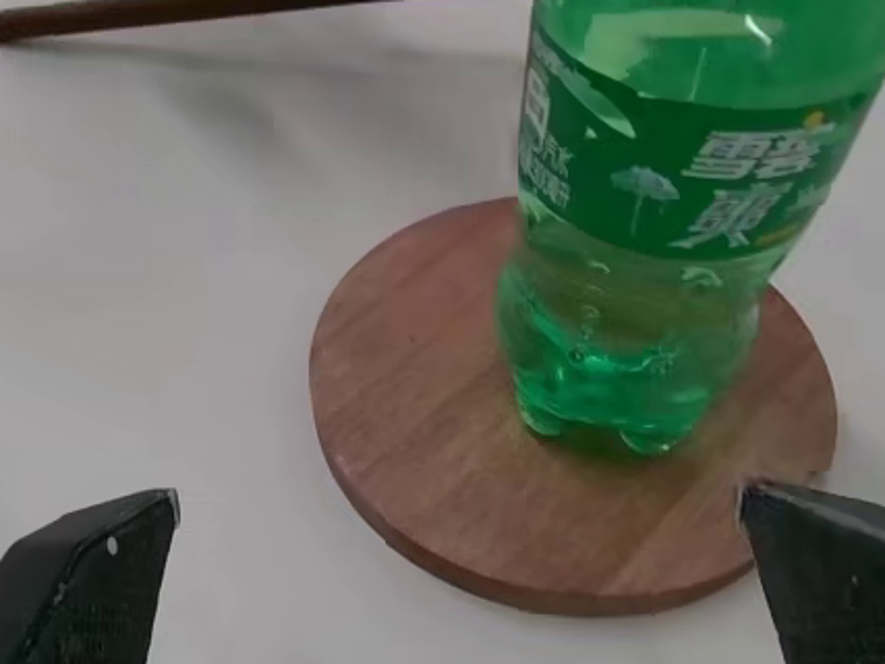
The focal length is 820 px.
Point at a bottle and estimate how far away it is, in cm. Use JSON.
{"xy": [705, 75], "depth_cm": 11.9}
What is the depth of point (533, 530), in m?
0.20
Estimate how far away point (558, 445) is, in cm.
20.9
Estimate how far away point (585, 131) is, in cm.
13.2
